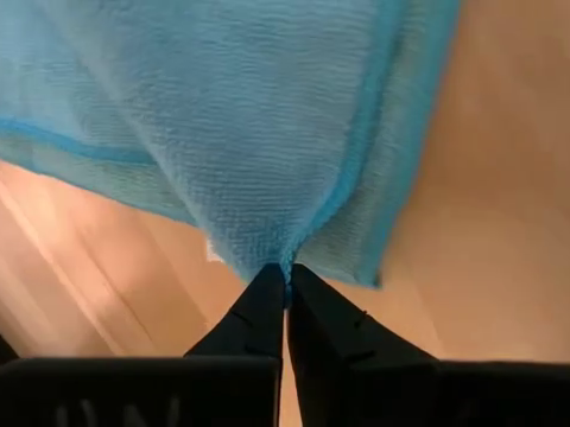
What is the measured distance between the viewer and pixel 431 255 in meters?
0.113

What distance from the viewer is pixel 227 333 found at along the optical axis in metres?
0.065

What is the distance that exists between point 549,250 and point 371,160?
49 millimetres

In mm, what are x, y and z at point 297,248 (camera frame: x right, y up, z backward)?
(4, -11, -119)

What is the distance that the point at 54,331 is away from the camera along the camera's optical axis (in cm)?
24.2

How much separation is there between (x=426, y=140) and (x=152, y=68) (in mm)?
81

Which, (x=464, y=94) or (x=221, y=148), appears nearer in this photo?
(x=464, y=94)

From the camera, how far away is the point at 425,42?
0.089m

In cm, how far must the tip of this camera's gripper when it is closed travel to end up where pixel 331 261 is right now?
1.9

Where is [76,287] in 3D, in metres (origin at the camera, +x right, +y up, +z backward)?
(-0.116, -0.041, -0.204)

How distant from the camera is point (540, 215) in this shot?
0.319ft

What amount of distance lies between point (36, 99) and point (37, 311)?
15.9 centimetres

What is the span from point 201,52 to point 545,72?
83 millimetres

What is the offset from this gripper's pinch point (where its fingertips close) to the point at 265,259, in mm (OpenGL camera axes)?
(-7, 6, -12)

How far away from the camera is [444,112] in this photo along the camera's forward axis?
3.74 inches

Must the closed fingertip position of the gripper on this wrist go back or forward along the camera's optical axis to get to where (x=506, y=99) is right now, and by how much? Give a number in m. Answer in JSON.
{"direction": "back", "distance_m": 0.021}

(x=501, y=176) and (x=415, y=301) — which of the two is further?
(x=415, y=301)

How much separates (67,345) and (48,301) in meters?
0.037

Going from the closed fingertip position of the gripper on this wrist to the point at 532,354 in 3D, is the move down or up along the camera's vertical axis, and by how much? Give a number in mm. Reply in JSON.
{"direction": "down", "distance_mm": 20}

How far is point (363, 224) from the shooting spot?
4.51 inches

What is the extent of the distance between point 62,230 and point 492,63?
7.42 inches

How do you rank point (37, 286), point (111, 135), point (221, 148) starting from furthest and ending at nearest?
point (37, 286) > point (111, 135) > point (221, 148)

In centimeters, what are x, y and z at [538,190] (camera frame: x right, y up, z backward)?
(5.9, 0.5, -9.5)

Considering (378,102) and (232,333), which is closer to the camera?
(232,333)

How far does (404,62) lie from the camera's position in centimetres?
9.3

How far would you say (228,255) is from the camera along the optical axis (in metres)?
0.127

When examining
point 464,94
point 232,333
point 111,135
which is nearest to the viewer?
point 232,333
